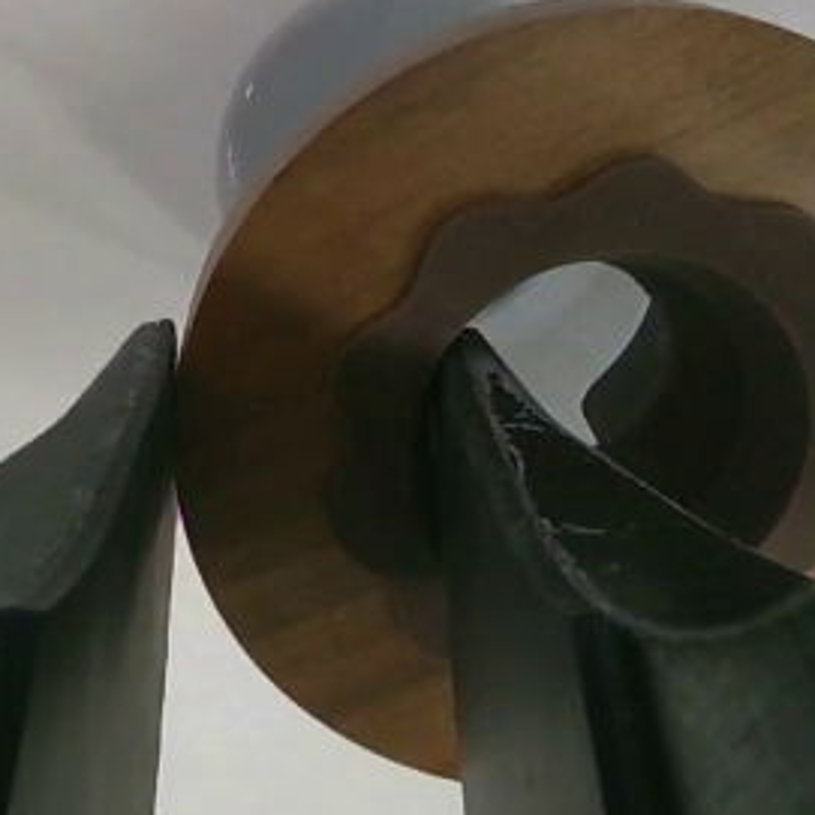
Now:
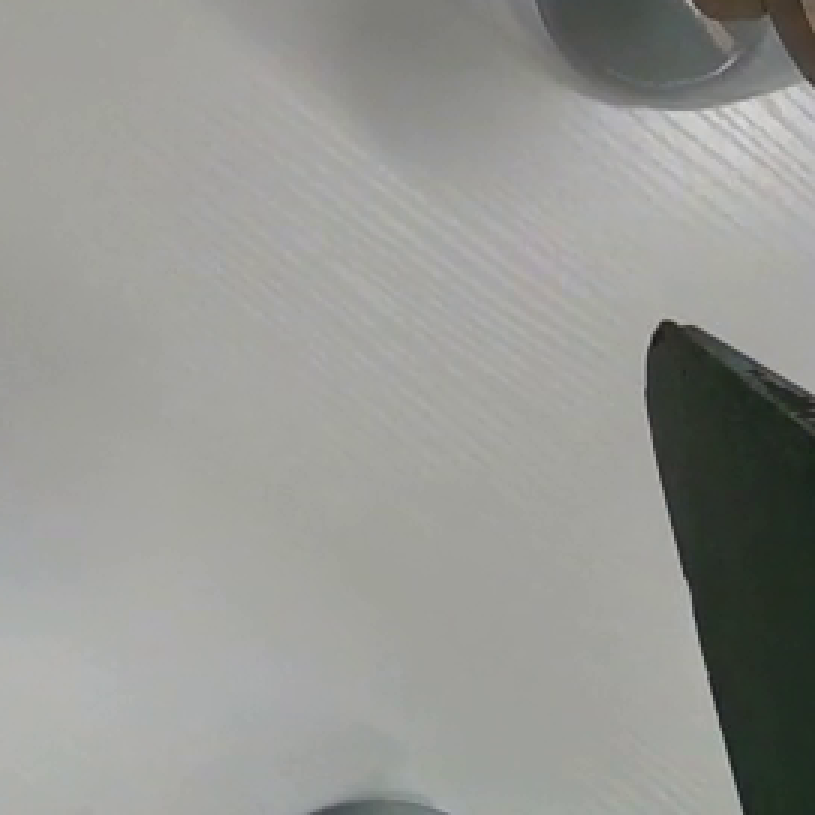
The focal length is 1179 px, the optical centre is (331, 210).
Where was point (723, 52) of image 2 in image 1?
hidden
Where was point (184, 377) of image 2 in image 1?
out of view
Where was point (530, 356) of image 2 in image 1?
hidden
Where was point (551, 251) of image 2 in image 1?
hidden
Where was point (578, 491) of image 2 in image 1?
hidden
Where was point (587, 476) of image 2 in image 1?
hidden
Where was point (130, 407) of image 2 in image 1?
out of view
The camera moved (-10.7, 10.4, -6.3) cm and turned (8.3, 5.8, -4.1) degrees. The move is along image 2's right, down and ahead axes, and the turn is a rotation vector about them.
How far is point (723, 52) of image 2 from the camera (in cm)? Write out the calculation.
In image 1: hidden, so can't triangulate
Depth by eye ≈ 34.0 cm
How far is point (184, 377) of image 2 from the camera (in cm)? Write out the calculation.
In image 1: out of view, so can't triangulate
Depth by eye ≈ 32.8 cm
